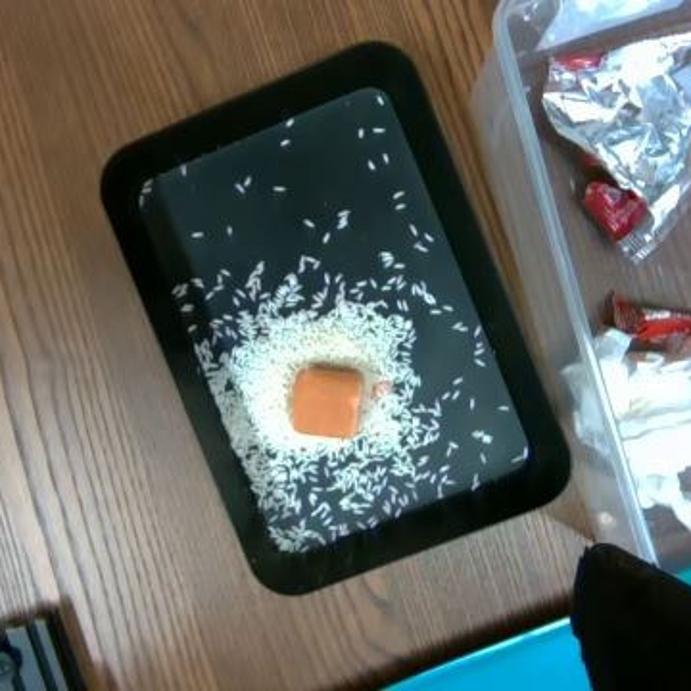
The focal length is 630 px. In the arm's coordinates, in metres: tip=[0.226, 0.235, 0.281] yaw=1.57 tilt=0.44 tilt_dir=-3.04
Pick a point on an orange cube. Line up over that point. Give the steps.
Orange cube: pixel (327, 392)
Spot straight below the gripper: (299, 398)
Offset right in the image ≈ 0.016 m
Offset up in the image ≈ 0.004 m
Image right, in the arm's axes = (cos(yaw), sin(yaw)) = (cos(1.57), sin(1.57)) = (0.001, 1.000)
Image up, in the arm's axes = (-sin(yaw), cos(yaw)) = (-1.000, 0.001)
Move = offset right * image right + offset up * image up = 0.016 * (0.001, 1.000) + 0.004 * (-1.000, 0.001) = (-0.004, 0.016) m
Target = tip + move = (0.226, 0.235) + (-0.004, 0.016) = (0.222, 0.251) m
Distance to move = sqrt((-0.004)^2 + 0.016^2) = 0.016 m
Lined up before moving (within 0.02 m)? 0.016 < 0.02, so yes
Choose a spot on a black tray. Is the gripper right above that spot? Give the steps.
Black tray: pixel (212, 144)
Spot straight below the gripper: (299, 398)
Offset right in the image ≈ -0.055 m
Offset up in the image ≈ 0.151 m
Image right, in the arm's axes = (cos(yaw), sin(yaw)) = (cos(1.57), sin(1.57)) = (0.001, 1.000)
Image up, in the arm's axes = (-sin(yaw), cos(yaw)) = (-1.000, 0.001)
Move = offset right * image right + offset up * image up = -0.055 * (0.001, 1.000) + 0.151 * (-1.000, 0.001) = (-0.151, -0.055) m
Target = tip + move = (0.226, 0.235) + (-0.151, -0.055) = (0.075, 0.180) m
Distance to move = sqrt((-0.151)^2 + (-0.055)^2) = 0.161 m
Lined up (within 0.02 m)? 0.161 >= 0.02, so no
